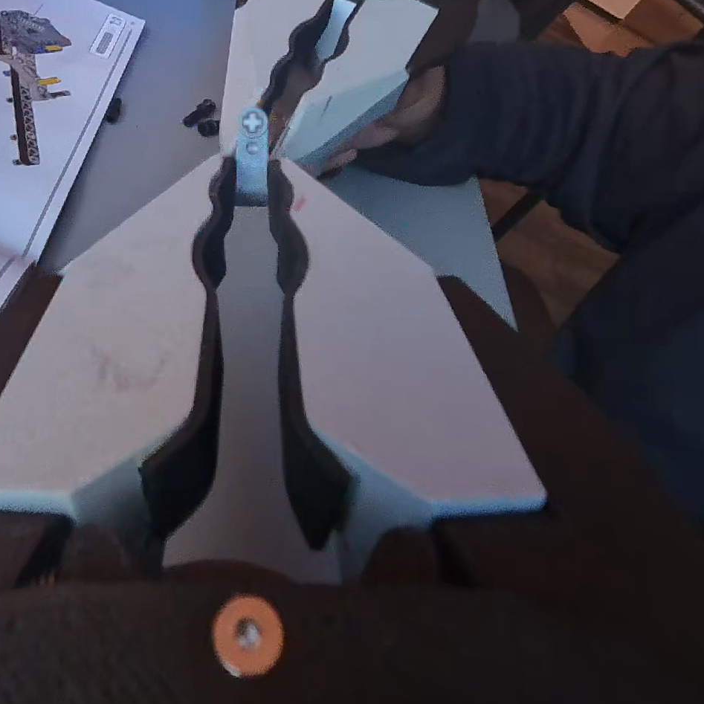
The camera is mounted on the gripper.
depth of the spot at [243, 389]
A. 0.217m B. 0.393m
A. 0.217m
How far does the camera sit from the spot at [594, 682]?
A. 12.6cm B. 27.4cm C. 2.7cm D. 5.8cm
D. 5.8cm
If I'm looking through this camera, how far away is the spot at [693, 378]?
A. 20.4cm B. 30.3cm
B. 30.3cm
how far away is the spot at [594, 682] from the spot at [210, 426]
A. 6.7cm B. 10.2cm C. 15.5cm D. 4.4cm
D. 4.4cm
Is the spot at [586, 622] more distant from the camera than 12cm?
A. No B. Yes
A. No
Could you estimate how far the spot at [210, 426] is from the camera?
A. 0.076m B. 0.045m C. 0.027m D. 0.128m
A. 0.076m
